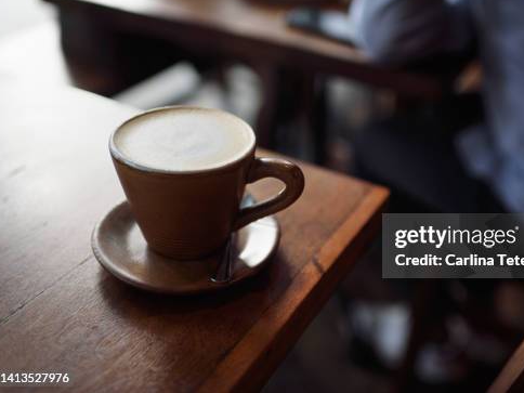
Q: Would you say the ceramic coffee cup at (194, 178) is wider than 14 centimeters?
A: no
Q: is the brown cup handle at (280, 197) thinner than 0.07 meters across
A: yes
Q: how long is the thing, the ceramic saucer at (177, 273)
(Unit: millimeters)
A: approximately 114 millimeters
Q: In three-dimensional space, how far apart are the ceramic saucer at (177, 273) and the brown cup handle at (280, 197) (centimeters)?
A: approximately 8.5 centimeters
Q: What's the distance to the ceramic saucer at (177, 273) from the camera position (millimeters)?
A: approximately 595 millimeters
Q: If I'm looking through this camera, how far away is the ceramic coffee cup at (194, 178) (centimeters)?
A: approximately 56.6 centimeters
